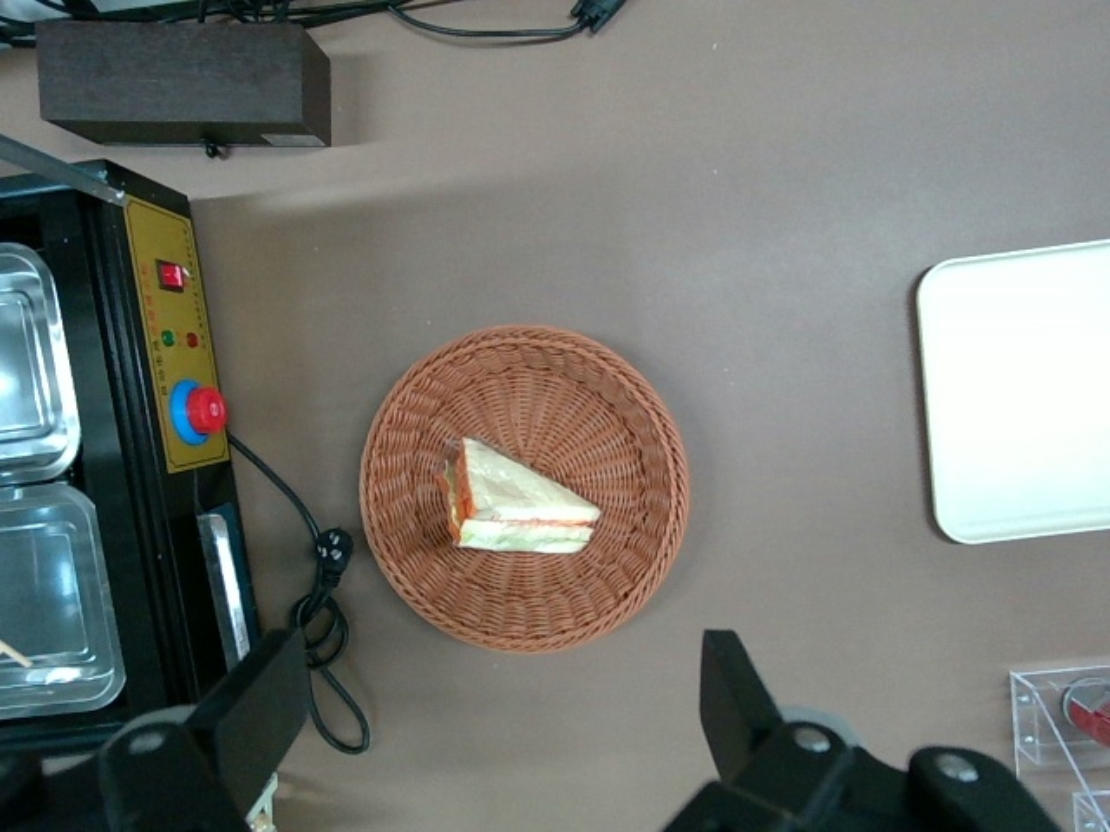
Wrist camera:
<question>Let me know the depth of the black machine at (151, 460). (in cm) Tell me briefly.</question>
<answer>Roughly 53.4 cm from the viewpoint.</answer>
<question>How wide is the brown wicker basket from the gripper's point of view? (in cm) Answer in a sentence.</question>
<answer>I'd put it at 28.9 cm.</answer>
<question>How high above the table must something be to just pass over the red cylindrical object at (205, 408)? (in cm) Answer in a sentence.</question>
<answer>It reaches 8.3 cm.</answer>
